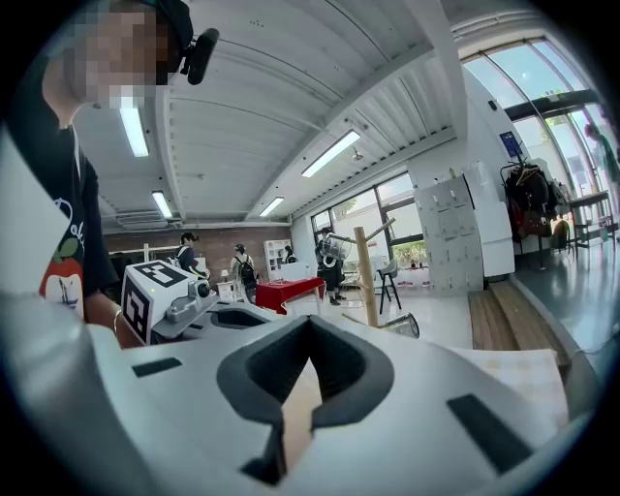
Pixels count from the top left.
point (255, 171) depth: 2.64 m.
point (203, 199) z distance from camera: 3.07 m.
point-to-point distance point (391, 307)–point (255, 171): 3.53 m.
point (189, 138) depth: 1.41 m.
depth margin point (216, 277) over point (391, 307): 1.82 m.
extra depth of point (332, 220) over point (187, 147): 3.08 m.
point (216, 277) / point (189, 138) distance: 3.73 m.
